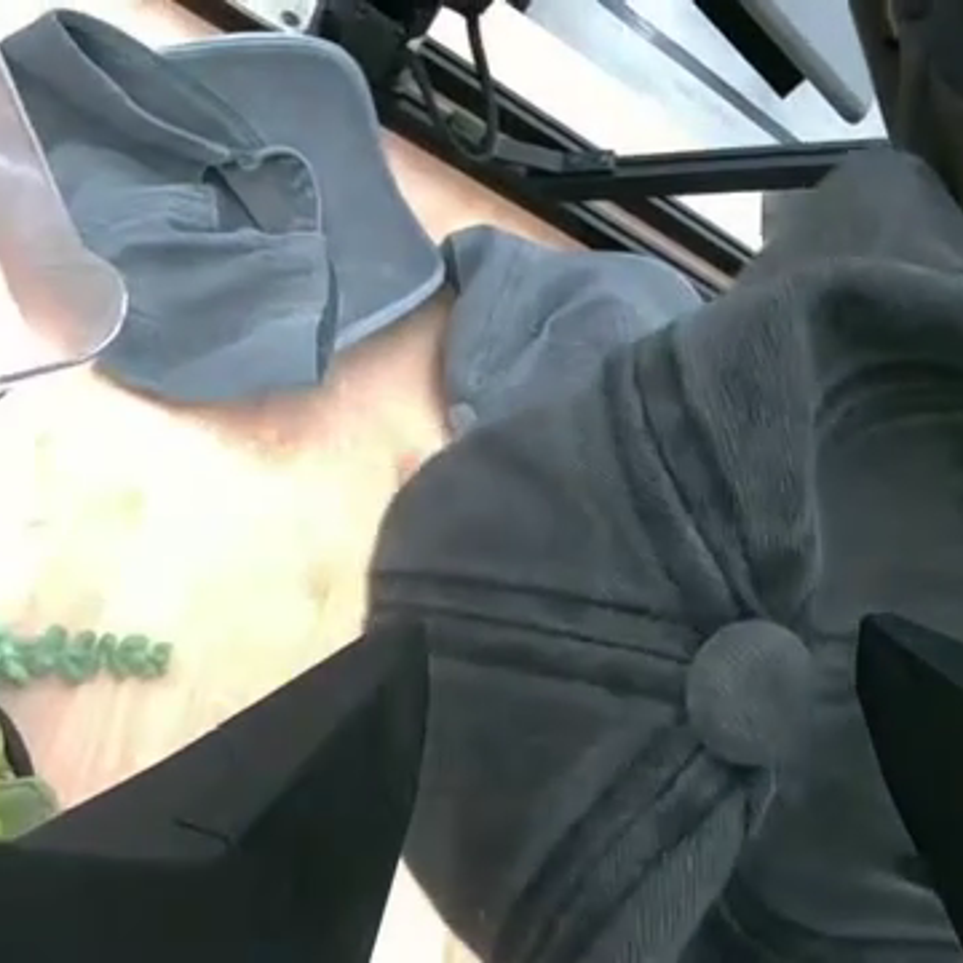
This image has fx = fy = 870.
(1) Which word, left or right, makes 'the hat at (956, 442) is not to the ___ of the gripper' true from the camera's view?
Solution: left
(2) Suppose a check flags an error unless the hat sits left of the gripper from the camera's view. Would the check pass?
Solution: no
